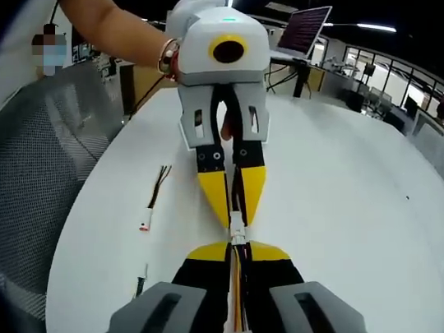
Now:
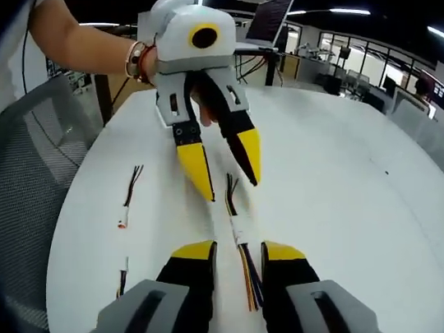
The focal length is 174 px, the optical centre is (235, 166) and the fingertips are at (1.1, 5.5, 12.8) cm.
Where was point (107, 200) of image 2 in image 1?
[128, 199]
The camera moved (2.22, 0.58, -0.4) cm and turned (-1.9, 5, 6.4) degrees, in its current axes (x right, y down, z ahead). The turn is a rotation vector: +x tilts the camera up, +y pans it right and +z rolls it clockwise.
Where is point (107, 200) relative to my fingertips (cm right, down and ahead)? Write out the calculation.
Same point in image 1: (128, 199)
Lens distortion: too large to triangulate
Depth by eye ≈ 17.6 cm
Right of the camera ≈ -16.4 cm
Down from the camera ≈ 4.3 cm
From the fingertips = (right, down, depth) - fingertips = (-16.4, 4.3, 17.6) - (1.1, 5.5, 12.8) = (-17.5, -1.2, 4.8) cm
Would the fingertips close on that exact spot? no
